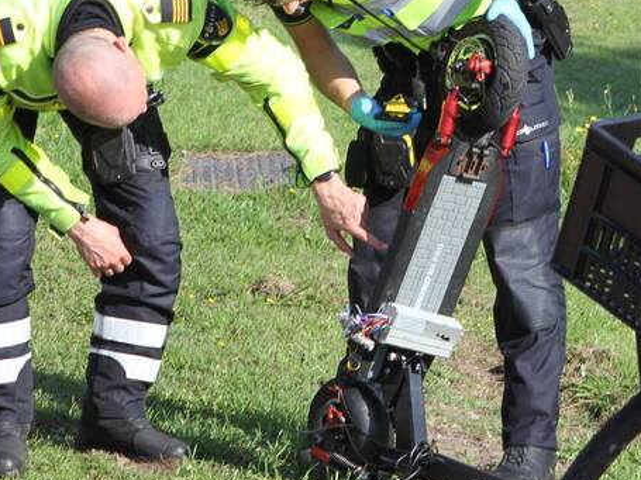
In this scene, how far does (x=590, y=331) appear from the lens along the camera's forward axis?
1167cm

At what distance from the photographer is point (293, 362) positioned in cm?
1092

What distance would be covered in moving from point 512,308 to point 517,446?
1.23 ft

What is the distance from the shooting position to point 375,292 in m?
8.06

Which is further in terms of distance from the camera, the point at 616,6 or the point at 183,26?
the point at 616,6

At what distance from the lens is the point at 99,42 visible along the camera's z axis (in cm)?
790

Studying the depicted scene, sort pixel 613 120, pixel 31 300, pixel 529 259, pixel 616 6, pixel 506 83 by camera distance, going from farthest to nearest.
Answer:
pixel 616 6 → pixel 31 300 → pixel 529 259 → pixel 506 83 → pixel 613 120

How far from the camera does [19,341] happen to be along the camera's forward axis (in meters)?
9.18

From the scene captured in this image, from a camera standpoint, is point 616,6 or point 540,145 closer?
point 540,145

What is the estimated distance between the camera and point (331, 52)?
897 cm

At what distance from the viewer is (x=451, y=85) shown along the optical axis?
25.4 feet

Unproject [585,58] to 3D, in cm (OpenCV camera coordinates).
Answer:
(155, -106, 2014)

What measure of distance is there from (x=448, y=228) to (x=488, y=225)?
97 cm

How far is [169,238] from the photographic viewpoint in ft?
30.2

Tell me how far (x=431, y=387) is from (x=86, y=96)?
10.6 ft

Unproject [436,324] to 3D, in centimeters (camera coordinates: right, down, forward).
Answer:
(27, 19, 795)

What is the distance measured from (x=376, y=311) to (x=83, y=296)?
13.3ft

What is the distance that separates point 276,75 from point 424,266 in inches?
37.3

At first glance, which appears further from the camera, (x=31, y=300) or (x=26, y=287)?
(x=31, y=300)

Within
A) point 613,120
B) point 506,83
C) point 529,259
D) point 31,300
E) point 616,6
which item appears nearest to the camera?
point 613,120

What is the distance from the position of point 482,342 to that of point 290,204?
2.72 meters

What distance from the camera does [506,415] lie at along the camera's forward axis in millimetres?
9133

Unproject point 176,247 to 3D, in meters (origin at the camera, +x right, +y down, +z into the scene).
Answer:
(-0.39, 0.02, 9.31)
